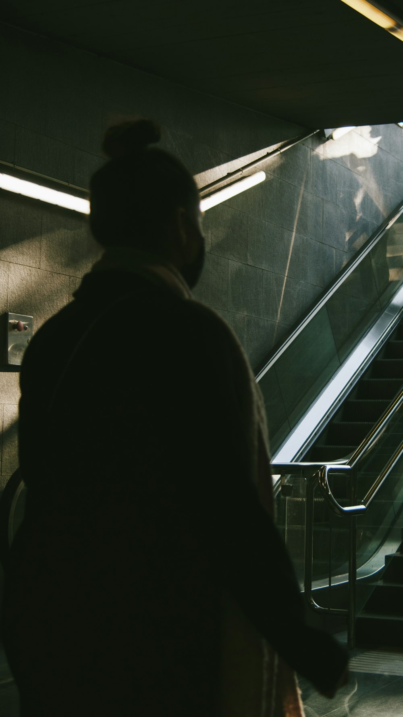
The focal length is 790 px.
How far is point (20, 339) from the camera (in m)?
4.859
